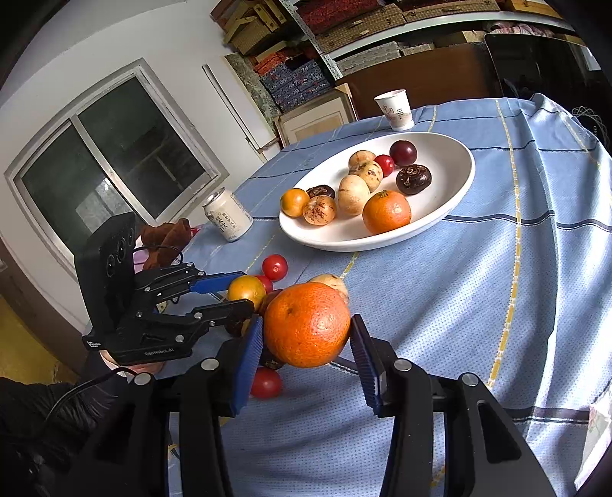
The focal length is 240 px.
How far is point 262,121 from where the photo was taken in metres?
1.52

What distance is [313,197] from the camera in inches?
11.22

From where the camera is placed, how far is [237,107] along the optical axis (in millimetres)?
1364

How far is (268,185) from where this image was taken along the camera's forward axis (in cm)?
55.6

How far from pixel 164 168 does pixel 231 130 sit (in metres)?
0.53

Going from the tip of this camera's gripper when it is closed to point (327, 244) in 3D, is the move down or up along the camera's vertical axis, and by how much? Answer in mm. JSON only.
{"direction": "up", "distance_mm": 51}

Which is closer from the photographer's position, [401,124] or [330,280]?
[330,280]

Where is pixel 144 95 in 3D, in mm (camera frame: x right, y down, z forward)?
(-1077, -1090, 973)

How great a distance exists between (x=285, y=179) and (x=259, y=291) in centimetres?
38.7

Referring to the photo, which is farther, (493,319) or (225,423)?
(225,423)

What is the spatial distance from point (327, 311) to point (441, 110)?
1.787ft

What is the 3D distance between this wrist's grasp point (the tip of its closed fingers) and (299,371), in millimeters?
69

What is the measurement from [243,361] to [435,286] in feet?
0.49

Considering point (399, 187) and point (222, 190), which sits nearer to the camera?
point (399, 187)

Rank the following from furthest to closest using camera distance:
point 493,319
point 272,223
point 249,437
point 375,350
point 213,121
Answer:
point 213,121
point 272,223
point 249,437
point 493,319
point 375,350

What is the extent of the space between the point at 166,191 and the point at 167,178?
3.48 inches

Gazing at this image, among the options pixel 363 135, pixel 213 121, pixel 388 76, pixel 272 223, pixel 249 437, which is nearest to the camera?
pixel 249 437

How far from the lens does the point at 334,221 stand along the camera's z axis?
0.925 feet

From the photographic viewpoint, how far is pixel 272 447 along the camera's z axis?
0.430 feet

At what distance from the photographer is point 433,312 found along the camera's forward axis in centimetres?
14.9

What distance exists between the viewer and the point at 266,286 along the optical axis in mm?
245

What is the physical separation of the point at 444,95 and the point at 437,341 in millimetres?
1270

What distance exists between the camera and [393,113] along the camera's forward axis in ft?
1.30

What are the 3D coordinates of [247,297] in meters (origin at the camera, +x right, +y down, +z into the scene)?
(-0.054, 0.033, 0.207)

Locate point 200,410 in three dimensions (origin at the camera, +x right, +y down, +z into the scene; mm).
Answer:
(-31, 43, 53)

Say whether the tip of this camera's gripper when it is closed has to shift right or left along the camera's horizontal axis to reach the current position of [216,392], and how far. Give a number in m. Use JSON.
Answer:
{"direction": "left", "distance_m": 0.031}

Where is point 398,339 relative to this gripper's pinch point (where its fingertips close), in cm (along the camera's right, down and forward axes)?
(6.3, 1.9, 2.2)
